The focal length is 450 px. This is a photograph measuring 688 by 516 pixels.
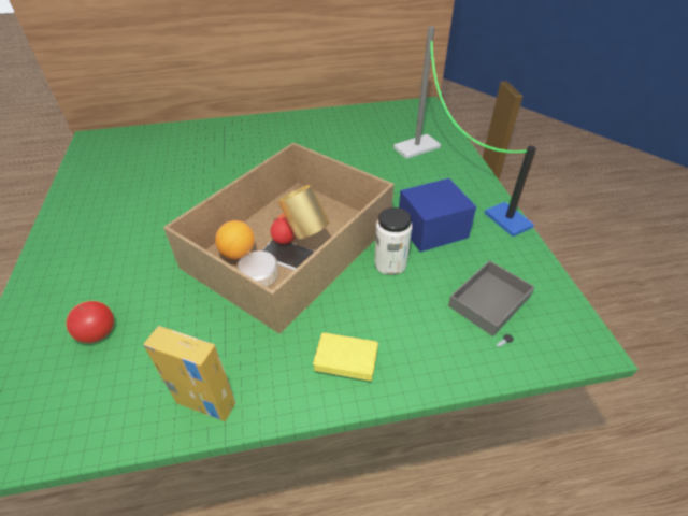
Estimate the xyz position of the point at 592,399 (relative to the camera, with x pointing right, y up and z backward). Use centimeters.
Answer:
(79.2, -45.0, -143.5)

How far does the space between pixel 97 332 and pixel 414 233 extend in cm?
67.3

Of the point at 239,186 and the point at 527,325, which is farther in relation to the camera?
the point at 239,186

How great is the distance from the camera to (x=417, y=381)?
2.624 ft

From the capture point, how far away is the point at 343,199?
1.14 metres

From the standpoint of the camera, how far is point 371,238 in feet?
3.40

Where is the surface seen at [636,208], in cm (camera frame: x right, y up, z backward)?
(137.0, 23.4, -210.9)

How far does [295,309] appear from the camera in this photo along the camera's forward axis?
2.887 feet

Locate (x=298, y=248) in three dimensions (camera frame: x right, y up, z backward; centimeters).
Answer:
(-10.4, 2.1, -102.4)

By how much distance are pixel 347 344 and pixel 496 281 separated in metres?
0.36

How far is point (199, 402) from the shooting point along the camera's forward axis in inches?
28.68

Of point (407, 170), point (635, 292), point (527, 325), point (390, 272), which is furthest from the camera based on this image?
point (635, 292)

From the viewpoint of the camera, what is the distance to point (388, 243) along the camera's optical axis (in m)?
0.91

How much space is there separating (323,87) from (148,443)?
1166 mm

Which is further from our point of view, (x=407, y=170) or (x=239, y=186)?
(x=407, y=170)

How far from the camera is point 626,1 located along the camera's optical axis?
2.17 meters

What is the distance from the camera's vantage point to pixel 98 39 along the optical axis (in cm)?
125.8

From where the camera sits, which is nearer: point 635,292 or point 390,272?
point 390,272

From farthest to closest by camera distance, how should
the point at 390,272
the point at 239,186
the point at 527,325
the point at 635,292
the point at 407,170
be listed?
the point at 635,292, the point at 407,170, the point at 239,186, the point at 390,272, the point at 527,325

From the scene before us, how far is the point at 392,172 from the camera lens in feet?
4.11

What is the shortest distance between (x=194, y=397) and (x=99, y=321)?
0.26 metres

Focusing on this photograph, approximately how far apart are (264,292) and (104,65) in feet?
3.19

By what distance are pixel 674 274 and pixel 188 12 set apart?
1991 millimetres
